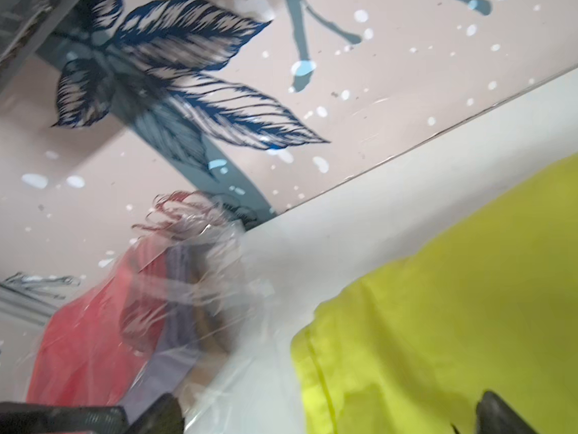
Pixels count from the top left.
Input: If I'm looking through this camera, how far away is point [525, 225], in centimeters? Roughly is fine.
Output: 16 cm.
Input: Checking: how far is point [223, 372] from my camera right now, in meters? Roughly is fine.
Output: 0.42 m.
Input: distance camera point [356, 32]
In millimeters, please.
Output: 385 mm.
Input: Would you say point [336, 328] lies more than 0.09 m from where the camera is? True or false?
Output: True.
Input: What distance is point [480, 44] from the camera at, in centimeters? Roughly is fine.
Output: 37 cm.
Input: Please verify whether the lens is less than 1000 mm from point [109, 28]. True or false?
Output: True.
